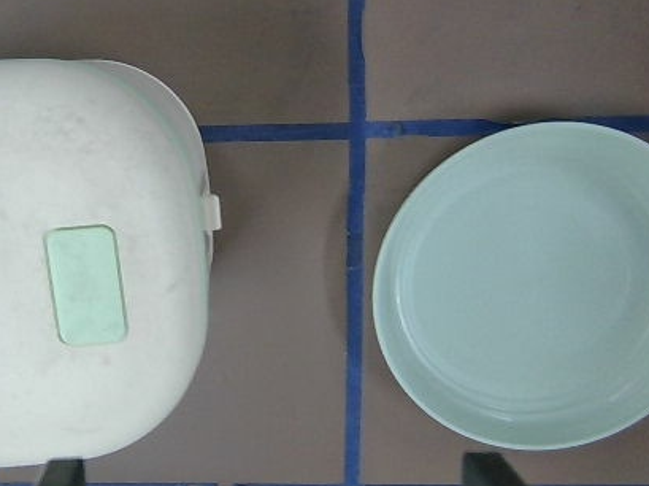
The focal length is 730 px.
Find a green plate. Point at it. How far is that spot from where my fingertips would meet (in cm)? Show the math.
Where the fingertips would meet: at (271, 485), depth ≈ 16.0 cm
Green plate: at (546, 297), depth ≈ 44.3 cm
Forward = object depth − fingertip depth = 44.3 − 16.0 = 28.3 cm
Right of the fingertips ≈ 18.5 cm
Down from the fingertips ≈ -0.7 cm
Total distance = √(forward² + right² + down²) = √(28.3² + 18.5² + (-0.7)²) = 33.8 cm
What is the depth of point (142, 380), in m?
0.279
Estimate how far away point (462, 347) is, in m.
0.450
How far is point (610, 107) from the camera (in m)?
0.424
